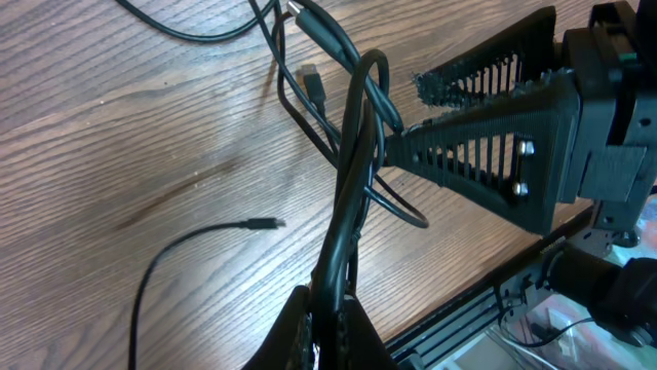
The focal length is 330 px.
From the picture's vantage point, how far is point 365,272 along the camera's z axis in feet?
1.234

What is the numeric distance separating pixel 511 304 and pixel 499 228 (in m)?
0.103

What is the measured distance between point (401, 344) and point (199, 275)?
0.251 metres

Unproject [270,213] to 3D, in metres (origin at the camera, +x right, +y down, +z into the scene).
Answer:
(-0.057, 0.027, 0.322)

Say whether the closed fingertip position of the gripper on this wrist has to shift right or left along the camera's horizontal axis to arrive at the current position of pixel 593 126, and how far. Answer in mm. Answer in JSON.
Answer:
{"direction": "right", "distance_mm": 93}

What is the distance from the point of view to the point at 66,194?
261 millimetres

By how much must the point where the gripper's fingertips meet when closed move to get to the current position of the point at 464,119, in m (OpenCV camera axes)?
(0.058, -0.062, 0.046)

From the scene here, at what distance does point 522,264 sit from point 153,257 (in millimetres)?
434

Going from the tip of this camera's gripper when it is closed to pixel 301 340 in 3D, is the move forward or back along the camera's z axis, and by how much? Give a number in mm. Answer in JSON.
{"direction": "back", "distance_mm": 30}

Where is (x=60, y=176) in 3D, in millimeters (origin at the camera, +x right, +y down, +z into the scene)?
(-210, -7, 257)

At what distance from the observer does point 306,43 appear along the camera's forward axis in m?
0.297

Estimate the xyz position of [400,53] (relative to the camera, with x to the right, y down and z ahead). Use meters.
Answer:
(0.071, -0.130, 0.330)

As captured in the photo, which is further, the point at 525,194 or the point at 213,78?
the point at 213,78

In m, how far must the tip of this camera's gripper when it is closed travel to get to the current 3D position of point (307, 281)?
0.267

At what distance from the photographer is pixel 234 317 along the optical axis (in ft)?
1.095

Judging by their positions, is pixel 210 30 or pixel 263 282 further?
pixel 263 282

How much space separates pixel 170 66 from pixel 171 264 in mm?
172

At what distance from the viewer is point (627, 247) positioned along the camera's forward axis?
49.3 centimetres

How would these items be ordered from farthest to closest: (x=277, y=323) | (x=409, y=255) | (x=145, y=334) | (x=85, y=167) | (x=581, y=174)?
(x=409, y=255) > (x=145, y=334) > (x=85, y=167) > (x=581, y=174) > (x=277, y=323)

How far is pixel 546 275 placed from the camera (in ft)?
1.393

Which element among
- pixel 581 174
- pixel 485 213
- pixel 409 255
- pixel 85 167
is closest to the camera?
pixel 581 174

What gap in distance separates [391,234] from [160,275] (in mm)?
237

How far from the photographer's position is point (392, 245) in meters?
0.379

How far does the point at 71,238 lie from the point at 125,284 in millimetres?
58

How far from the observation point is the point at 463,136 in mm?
145

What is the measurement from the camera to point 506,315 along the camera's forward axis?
0.434 m
